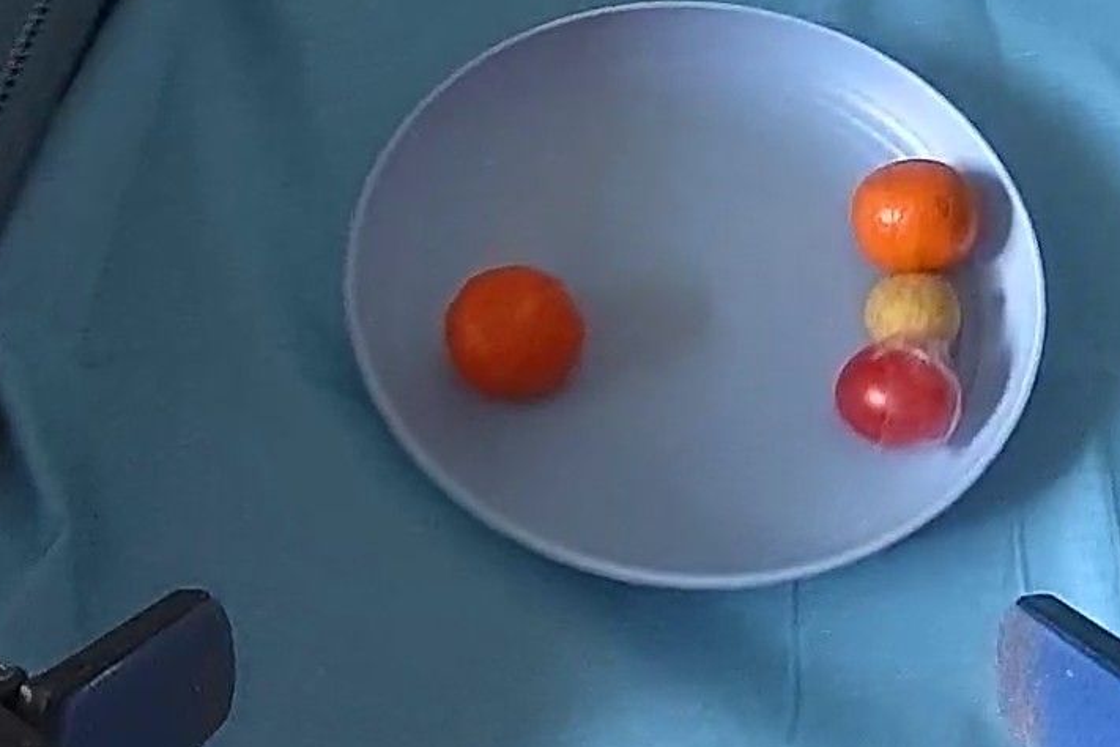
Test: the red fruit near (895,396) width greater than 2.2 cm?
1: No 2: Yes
2: Yes

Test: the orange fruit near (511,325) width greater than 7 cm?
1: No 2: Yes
1: No

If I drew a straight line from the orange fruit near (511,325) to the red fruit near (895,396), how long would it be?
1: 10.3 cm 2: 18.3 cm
1: 10.3 cm

